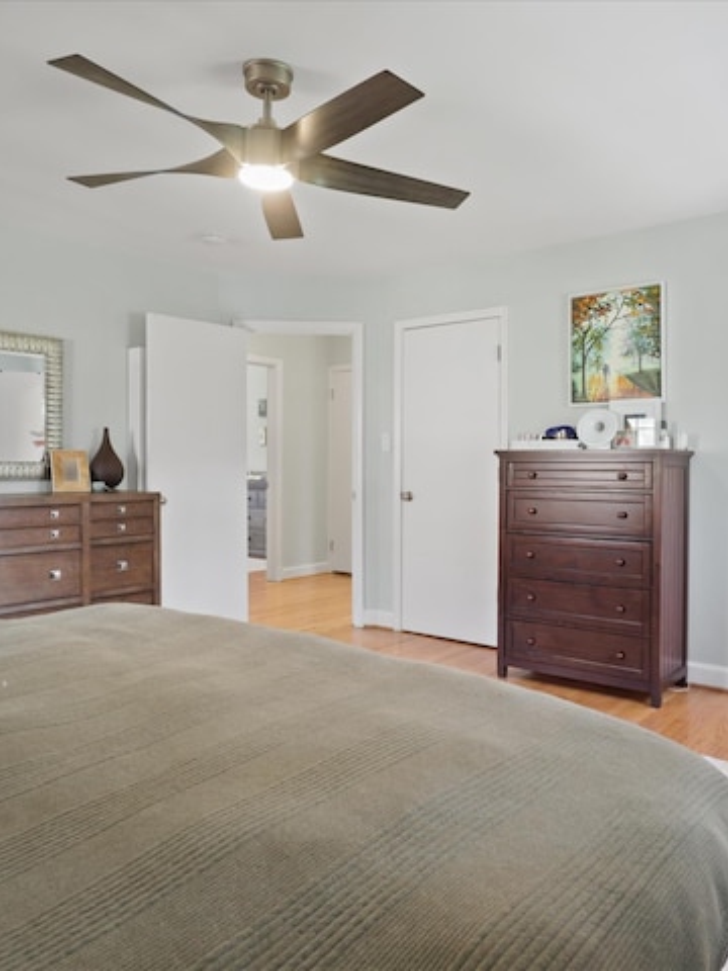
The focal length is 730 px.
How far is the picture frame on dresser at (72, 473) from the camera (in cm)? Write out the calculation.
Opposite edges: (70, 449), (70, 492)
Physical size ≈ 24.0 cm
Apparent size = 492 − 449 = 43 px
Depth = focal length × physical size ÷ apparent size = 730 × 24.0 ÷ 43 = 407.4 cm
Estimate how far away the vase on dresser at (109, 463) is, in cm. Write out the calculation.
Opposite edges: (104, 428), (110, 491)
Physical size ≈ 36.0 cm
Apparent size = √((110 − 104)² + (491 − 428)²) = 63 px
Depth = focal length × physical size ÷ apparent size = 730 × 36.0 ÷ 63 = 417.1 cm
